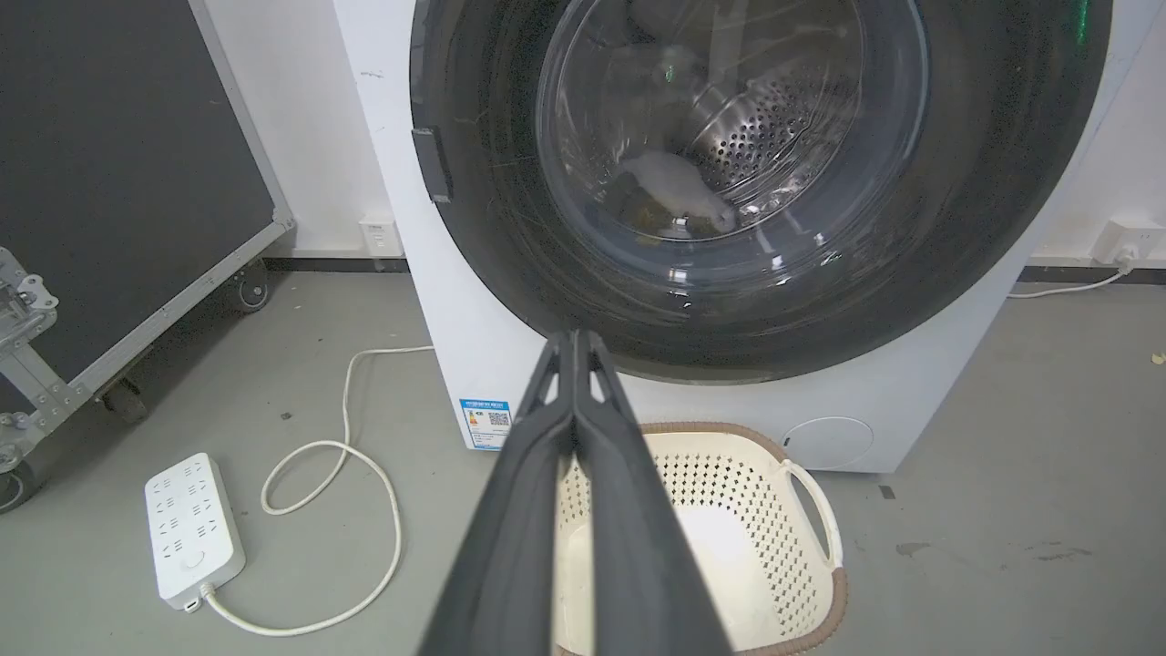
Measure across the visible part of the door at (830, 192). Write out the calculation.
True size ≈ 48.1 cm
Edge pixels: (429, 192), (1050, 192)
Apparent size = 1050 − 429 = 621 px
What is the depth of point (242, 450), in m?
0.734
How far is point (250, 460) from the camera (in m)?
0.718
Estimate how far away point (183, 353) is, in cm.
96.2
